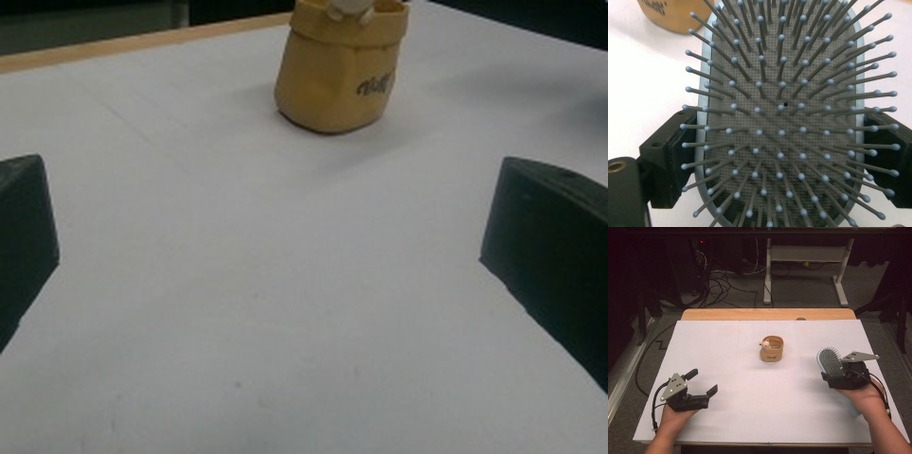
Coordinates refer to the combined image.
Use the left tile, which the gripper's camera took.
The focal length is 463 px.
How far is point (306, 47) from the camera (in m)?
0.29
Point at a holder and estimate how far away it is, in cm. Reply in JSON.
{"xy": [343, 60], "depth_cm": 28.2}
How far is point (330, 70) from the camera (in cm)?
28.7
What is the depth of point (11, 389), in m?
0.15
